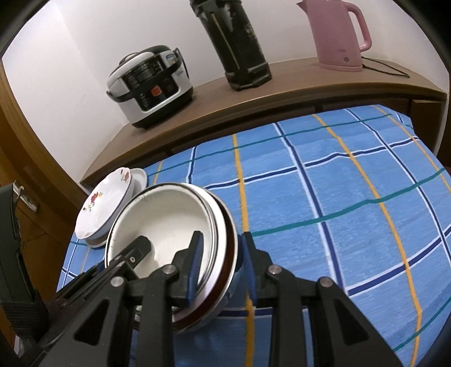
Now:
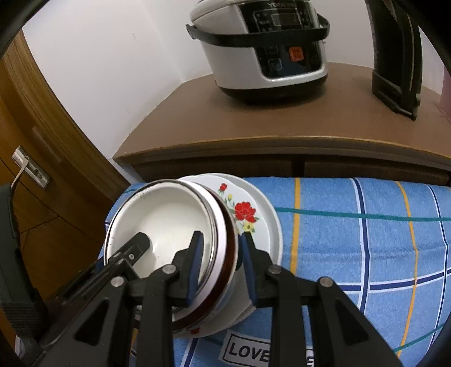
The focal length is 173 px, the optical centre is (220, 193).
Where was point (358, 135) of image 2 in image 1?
[190, 119]
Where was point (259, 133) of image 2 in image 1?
[142, 142]
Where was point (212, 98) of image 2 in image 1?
[133, 132]
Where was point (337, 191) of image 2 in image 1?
[182, 154]
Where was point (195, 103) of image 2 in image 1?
[124, 138]
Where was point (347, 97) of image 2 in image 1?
[205, 100]
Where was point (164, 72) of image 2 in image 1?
[109, 120]
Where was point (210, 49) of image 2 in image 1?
[120, 105]
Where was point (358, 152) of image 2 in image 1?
[194, 129]
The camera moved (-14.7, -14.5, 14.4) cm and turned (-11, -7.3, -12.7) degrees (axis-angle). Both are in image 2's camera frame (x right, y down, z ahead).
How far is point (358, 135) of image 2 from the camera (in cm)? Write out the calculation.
Match in image 1: (190, 119)
Lens distortion: too large to triangulate
Depth ~ 15.1 cm
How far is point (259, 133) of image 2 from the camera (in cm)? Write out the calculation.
Match in image 1: (142, 142)
Lens distortion: too large to triangulate
Depth ~ 20.5 cm
